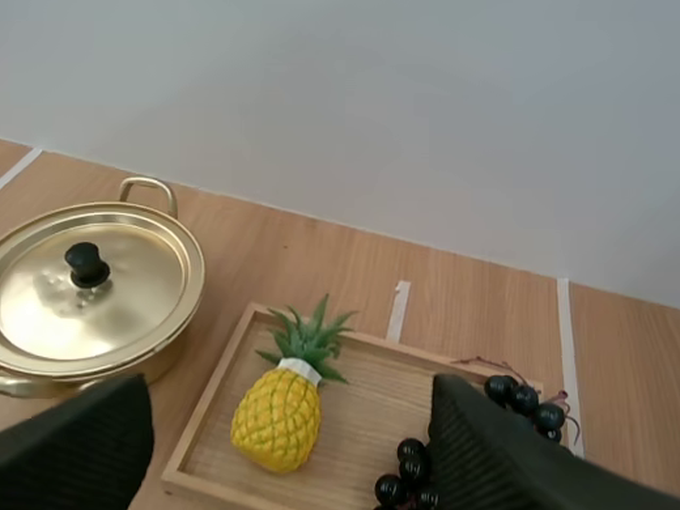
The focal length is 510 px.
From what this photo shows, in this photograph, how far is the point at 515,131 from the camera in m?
0.434

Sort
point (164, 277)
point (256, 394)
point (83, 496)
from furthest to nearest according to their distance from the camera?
1. point (164, 277)
2. point (256, 394)
3. point (83, 496)

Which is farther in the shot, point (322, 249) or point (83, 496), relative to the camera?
point (322, 249)

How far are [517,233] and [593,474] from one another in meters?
0.461

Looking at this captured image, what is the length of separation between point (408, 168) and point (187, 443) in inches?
12.05

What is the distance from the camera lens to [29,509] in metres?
0.075

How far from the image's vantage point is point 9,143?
0.597 metres

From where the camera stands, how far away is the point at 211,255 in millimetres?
508

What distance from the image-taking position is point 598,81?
1.277 feet

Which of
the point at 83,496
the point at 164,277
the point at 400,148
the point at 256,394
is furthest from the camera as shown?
the point at 400,148

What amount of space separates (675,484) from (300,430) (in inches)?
11.87

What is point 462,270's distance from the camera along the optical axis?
0.524 metres

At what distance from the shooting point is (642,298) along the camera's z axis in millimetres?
520

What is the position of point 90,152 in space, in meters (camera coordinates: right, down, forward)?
(-0.284, -0.117, 0.580)

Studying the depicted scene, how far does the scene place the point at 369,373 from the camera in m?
0.423

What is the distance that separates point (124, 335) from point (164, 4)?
28.1 centimetres

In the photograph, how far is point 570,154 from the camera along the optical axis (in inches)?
17.13

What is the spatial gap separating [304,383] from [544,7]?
0.322 m

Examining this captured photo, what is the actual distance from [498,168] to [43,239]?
39.5 centimetres

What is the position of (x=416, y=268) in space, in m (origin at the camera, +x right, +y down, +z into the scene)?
(0.079, 0.014, 0.520)

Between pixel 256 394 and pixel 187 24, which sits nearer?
pixel 256 394

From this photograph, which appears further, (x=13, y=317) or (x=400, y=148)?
(x=400, y=148)

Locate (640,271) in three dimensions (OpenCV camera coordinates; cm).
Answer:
(30.1, 1.6, 49.9)
